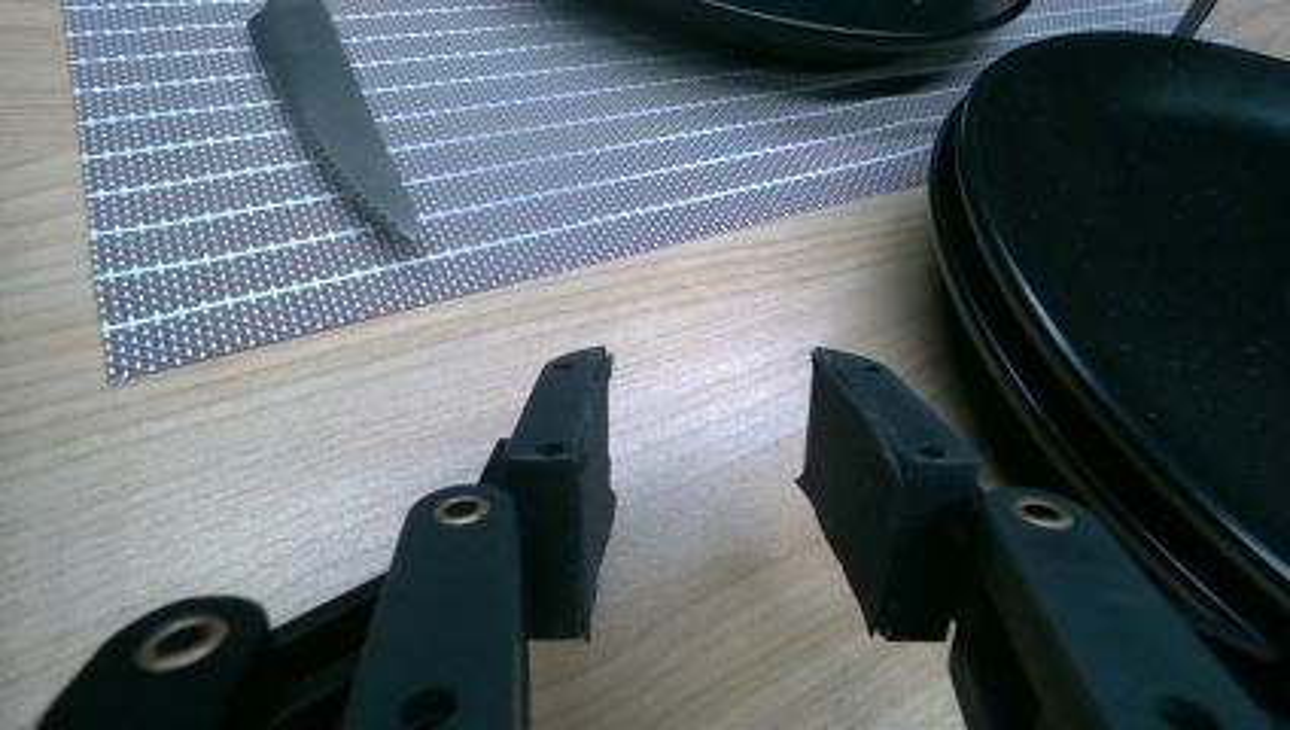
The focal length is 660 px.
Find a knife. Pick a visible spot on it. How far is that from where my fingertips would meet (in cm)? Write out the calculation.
Where the fingertips would meet: at (703, 410), depth ≈ 11.4 cm
Knife: at (327, 117), depth ≈ 15.5 cm
Ahead = object depth − fingertip depth = 15.5 − 11.4 = 4.1 cm
Right of the fingertips ≈ -8.5 cm
Down from the fingertips ≈ -6.6 cm
Total distance = √(ahead² + right² + down²) = √(4.1² + (-8.5)² + (-6.6)²) = 11.5 cm
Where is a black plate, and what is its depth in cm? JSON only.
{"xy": [1124, 260], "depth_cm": 15.5}
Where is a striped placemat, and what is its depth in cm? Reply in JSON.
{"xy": [610, 168], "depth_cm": 17.0}
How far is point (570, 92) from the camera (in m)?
0.187
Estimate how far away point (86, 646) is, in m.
0.091
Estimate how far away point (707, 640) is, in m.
0.106
